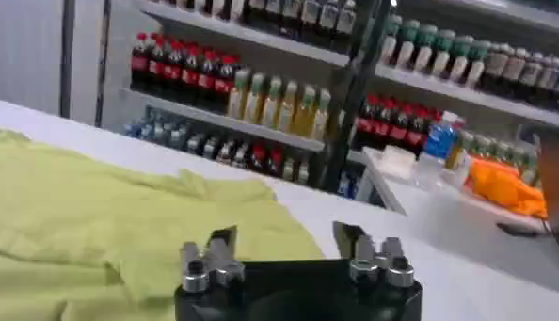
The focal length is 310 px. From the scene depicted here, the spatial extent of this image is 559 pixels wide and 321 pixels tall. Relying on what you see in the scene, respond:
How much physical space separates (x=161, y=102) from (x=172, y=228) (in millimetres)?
1070

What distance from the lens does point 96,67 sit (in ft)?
6.14

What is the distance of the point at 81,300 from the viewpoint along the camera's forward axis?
23.1 centimetres

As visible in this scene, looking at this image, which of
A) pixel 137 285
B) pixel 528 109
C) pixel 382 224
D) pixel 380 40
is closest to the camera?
pixel 137 285

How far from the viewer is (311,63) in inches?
61.10

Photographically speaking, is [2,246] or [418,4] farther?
[418,4]

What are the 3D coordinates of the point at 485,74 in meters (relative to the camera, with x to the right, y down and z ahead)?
(0.828, -0.344, 1.250)

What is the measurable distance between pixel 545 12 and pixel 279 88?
104.3 cm

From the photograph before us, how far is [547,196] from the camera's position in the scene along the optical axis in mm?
712

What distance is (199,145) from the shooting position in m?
1.40

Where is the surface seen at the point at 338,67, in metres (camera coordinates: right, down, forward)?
(0.289, -0.456, 1.539)

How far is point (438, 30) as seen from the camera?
1.21m

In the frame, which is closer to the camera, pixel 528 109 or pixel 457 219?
pixel 457 219

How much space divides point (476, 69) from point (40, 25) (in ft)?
7.54

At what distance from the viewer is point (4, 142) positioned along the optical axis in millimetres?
459

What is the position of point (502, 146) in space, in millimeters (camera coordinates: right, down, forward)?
(936, -59, 1297)

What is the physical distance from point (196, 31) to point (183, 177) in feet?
4.09

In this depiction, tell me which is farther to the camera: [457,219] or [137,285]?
[457,219]

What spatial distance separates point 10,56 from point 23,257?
225.7 centimetres

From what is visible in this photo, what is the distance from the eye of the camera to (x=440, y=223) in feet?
2.03

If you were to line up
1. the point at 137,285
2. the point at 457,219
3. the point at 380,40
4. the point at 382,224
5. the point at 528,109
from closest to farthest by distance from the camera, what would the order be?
the point at 137,285 < the point at 382,224 < the point at 457,219 < the point at 380,40 < the point at 528,109

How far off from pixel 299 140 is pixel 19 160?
98.4 cm

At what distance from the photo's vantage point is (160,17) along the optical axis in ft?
4.83
